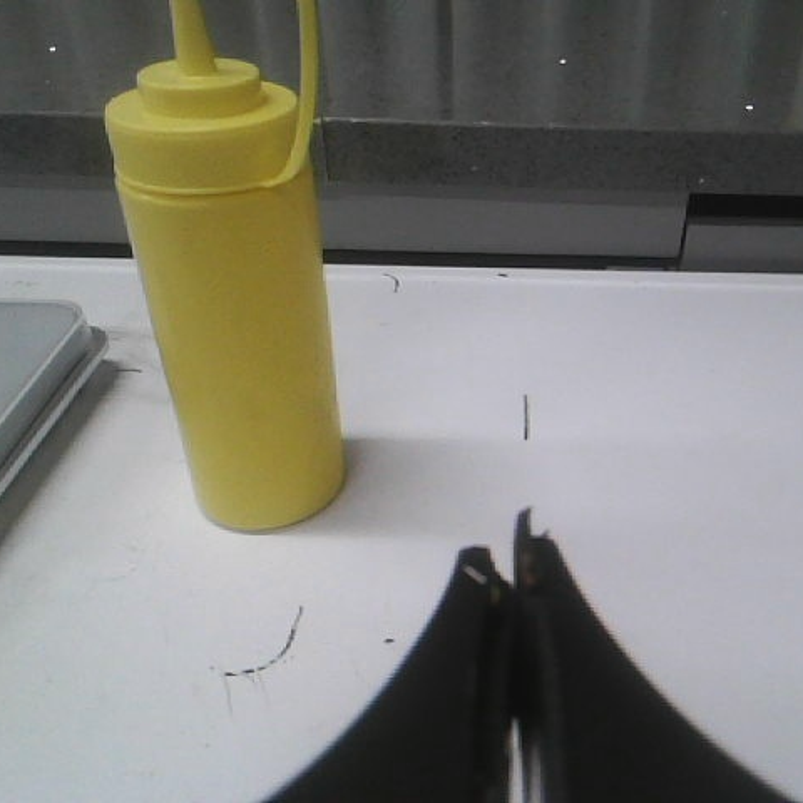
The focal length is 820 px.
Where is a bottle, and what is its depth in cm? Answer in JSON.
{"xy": [208, 138], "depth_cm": 24.4}
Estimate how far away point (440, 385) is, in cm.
42.5
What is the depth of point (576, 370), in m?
0.439
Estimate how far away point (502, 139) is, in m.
0.490
